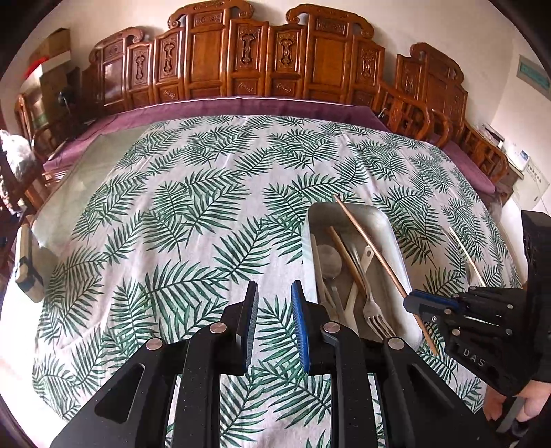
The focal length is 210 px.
Operator: Need depth of point x=379, y=94 from the camera. Answer in centimeters.
Robot: approximately 96.4 cm
Operator: Quick one: depth of point x=359, y=120, in centimeters?
Robot: approximately 91.7 cm
Operator: Farther one, point x=310, y=64 or point x=112, y=152?
Robot: point x=310, y=64
